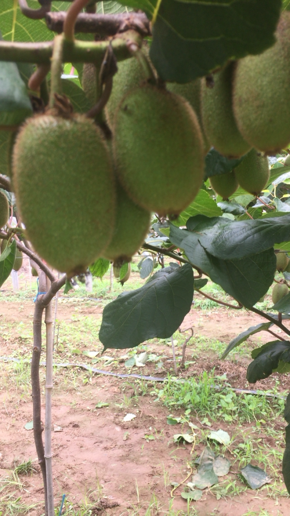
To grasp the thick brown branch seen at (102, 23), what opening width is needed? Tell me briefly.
Probably around 1.1 centimetres.
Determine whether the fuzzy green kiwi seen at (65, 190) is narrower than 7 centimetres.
Yes.
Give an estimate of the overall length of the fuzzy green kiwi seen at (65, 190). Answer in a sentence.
It comes to about 6.6 centimetres.
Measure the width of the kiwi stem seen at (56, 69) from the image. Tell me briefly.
Around 0.4 centimetres across.
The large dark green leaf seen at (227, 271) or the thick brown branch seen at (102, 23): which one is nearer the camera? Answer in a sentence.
It looks like the thick brown branch is nearer.
